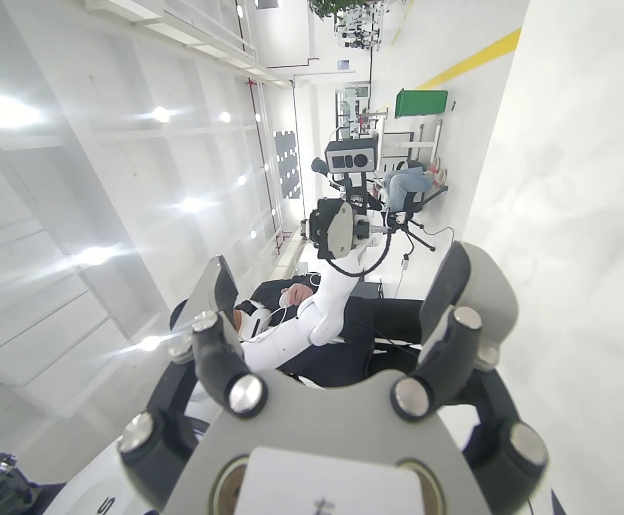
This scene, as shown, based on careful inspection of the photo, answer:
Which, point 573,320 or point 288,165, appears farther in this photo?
point 288,165

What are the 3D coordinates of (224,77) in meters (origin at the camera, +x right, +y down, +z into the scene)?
(-2.314, -3.568, 4.752)

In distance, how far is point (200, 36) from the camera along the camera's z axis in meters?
3.741

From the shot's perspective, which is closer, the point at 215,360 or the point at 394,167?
the point at 215,360

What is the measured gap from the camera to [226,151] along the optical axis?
4877mm

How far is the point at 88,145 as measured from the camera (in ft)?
9.080

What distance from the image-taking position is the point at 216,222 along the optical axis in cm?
463.7

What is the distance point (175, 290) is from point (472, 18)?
5.149 metres

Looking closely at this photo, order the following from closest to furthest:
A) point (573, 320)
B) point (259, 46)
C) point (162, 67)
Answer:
point (573, 320)
point (162, 67)
point (259, 46)

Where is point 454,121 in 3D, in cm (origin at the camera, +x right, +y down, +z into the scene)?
(112.1, -108.4, 196.3)

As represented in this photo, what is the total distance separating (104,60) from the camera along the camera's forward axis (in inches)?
114.93

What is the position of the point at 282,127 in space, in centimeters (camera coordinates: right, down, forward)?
(-136.1, -323.1, 616.4)

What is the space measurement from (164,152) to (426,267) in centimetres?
440.6

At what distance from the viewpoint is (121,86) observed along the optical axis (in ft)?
10.200

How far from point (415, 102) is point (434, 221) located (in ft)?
4.011

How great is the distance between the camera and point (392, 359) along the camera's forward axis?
2.484 ft

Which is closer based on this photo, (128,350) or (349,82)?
(128,350)

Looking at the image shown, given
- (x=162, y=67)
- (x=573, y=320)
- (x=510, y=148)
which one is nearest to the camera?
(x=573, y=320)

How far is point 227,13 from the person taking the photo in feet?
14.972

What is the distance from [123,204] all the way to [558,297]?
4325 mm

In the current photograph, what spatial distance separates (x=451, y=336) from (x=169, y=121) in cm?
503.3

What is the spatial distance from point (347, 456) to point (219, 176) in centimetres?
533.0

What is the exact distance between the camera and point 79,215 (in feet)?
8.936
